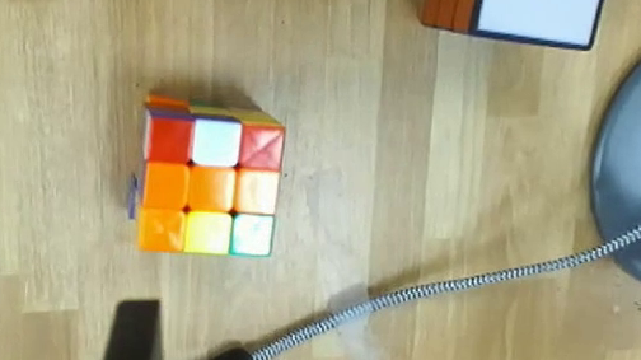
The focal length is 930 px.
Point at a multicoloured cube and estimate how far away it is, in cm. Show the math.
Location: (214, 149)
Edges: (198, 253), (215, 107)
Apparent size = √((215 − 198)² + (253 − 107)²) = 147 px
Real size ≈ 5.9 cm
Distance from the camera = focal length × real size ÷ apparent size = 930 × 5.9 ÷ 147 = 37.3 cm
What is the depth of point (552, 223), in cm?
46.9
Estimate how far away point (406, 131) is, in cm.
44.0
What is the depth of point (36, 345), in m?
0.432
